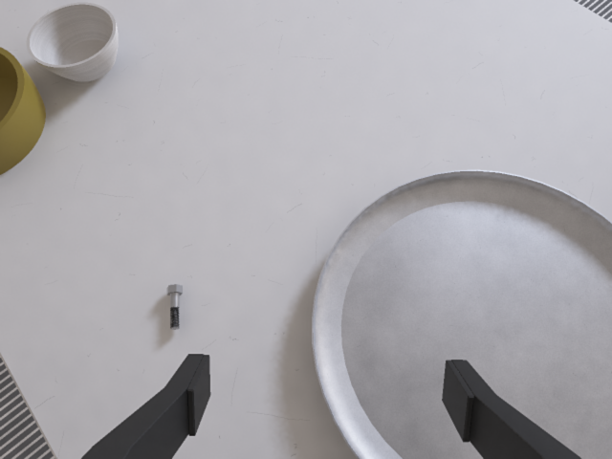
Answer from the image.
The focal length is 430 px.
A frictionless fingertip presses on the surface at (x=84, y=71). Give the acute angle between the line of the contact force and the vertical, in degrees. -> 69 deg.
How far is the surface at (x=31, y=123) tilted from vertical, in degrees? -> 8 deg.
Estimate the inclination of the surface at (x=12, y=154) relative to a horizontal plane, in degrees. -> 80 deg.
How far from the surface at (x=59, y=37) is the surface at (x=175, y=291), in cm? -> 26.7 centimeters.
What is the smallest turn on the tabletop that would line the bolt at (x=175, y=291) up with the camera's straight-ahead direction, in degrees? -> 3 deg.
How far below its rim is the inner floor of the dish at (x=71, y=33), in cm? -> 2.8 centimeters.
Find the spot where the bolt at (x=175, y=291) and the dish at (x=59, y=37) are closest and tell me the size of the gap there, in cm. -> 19.9 centimeters.
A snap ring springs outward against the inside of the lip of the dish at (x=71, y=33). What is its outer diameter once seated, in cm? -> 6.9 centimeters.
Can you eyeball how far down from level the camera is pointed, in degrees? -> 66 deg.
